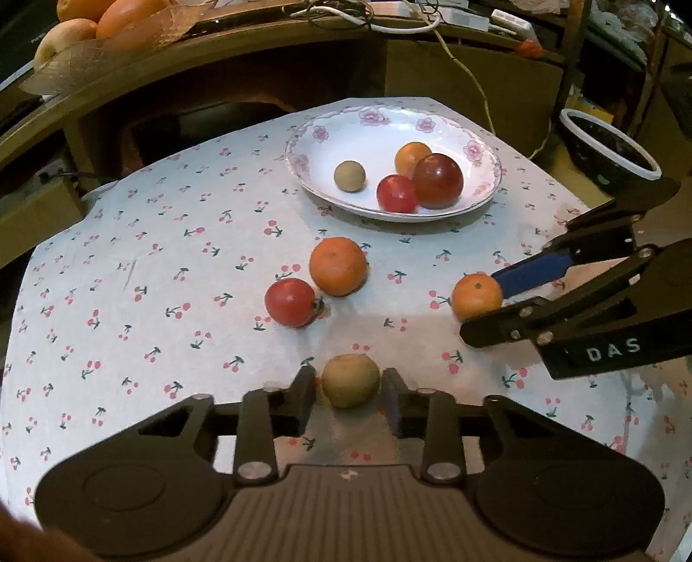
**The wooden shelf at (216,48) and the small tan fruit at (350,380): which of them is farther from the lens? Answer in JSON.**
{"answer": "wooden shelf"}

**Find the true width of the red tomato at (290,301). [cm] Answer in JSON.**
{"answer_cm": 3.0}

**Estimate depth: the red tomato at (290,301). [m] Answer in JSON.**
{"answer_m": 0.170}

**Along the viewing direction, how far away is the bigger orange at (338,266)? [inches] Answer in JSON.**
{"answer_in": 7.1}

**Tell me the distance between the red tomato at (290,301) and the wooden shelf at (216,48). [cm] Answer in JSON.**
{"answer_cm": 28.0}

